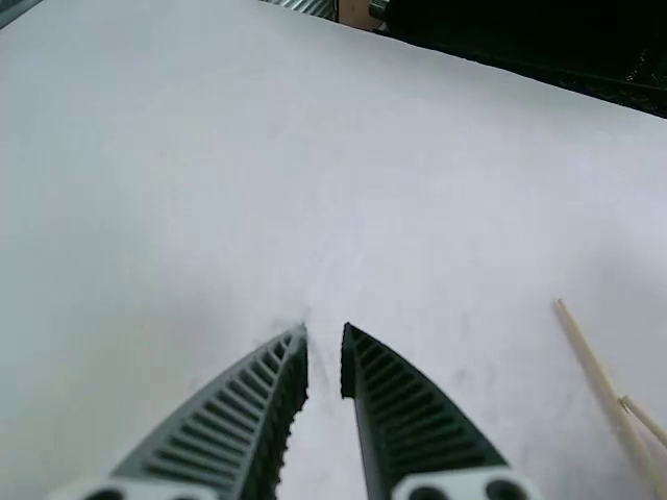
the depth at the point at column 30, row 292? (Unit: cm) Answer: I'd estimate 24.8 cm.
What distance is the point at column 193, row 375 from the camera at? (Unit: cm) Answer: Around 23.0 cm.
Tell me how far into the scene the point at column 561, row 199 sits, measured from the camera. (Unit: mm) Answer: 301 mm.
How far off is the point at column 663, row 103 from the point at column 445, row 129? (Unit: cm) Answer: Around 33.3 cm.
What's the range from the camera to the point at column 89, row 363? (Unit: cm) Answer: Depth: 23.1 cm.
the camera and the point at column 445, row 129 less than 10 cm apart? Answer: No.
